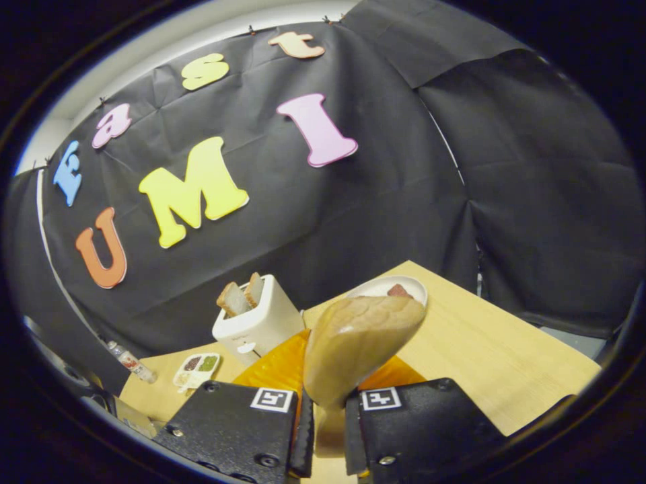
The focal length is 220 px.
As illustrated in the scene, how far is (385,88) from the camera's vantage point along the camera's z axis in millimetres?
620

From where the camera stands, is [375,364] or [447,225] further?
[447,225]

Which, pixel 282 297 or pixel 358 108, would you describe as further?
pixel 358 108

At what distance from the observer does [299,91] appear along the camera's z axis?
1.956ft

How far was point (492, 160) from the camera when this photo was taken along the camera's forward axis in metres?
0.515

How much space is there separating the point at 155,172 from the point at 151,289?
47.7cm

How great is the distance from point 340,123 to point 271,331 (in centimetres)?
70.4

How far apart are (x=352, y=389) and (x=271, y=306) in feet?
1.005

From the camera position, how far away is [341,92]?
0.605 m

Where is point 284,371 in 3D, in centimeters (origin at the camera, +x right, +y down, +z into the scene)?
(-1.9, 7.3, 8.9)

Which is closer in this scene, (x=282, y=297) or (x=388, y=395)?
(x=388, y=395)

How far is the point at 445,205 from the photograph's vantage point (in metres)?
0.706

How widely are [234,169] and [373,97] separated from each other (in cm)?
58.4

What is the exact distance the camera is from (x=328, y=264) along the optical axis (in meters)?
0.681

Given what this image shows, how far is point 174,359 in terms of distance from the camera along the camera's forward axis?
1.612 ft

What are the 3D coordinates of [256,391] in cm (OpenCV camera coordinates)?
(-2.7, 6.8, 6.4)

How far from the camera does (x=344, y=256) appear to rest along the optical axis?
0.684m

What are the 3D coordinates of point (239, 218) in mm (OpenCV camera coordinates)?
(-255, -84, 630)

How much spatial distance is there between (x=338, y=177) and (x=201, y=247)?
1.652 ft

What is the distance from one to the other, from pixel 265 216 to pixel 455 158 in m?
0.740

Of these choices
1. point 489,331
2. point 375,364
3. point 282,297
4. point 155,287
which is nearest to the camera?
point 375,364

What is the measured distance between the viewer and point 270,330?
0.316 metres

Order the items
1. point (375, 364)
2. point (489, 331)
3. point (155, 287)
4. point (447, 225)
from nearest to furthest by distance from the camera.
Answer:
point (375, 364)
point (489, 331)
point (155, 287)
point (447, 225)
